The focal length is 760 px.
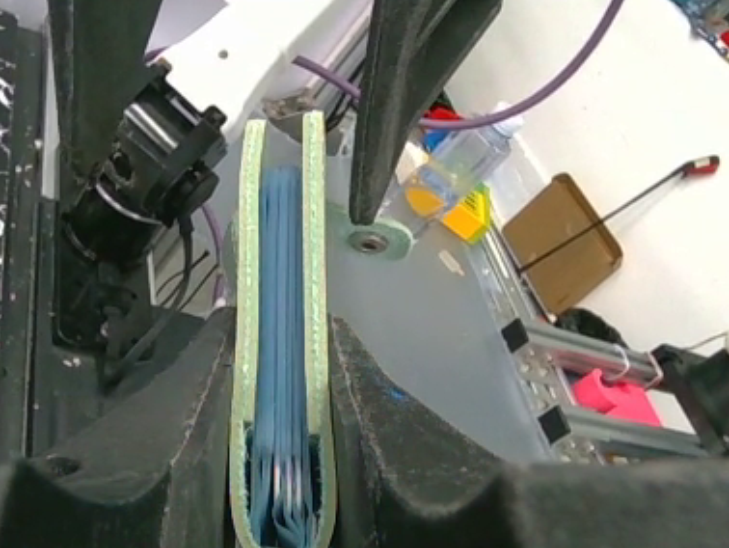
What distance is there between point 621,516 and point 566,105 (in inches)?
113.62

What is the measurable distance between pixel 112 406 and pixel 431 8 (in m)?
0.382

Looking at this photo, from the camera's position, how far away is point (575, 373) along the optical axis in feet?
2.911

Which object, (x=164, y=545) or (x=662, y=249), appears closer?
(x=164, y=545)

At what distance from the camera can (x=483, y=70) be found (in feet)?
10.300

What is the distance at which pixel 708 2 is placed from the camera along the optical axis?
261.6 centimetres

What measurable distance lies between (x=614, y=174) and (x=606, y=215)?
5.43 inches

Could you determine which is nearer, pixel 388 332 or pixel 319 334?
pixel 319 334

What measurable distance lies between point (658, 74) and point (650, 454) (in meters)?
1.973

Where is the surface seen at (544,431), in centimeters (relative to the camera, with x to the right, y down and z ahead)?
(17.5, 15.4, 76.8)

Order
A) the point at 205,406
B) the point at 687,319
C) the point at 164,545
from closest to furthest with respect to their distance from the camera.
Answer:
1. the point at 164,545
2. the point at 205,406
3. the point at 687,319

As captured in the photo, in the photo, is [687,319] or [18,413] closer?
[18,413]

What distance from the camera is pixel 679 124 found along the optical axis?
242.7 centimetres

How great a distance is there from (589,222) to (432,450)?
2565 mm

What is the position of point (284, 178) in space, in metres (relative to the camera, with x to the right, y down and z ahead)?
(-0.014, -0.017, 0.130)

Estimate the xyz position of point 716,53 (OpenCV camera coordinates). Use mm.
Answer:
(1081, -682, 2397)

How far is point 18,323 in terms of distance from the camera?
464 millimetres

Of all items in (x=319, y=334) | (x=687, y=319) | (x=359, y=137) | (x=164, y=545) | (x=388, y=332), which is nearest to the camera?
(x=164, y=545)

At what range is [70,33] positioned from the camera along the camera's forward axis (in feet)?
0.526

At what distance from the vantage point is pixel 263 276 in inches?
4.74

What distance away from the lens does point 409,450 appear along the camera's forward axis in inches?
3.20

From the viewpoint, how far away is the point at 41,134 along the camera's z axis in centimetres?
58.2

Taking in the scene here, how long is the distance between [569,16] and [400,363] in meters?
2.509
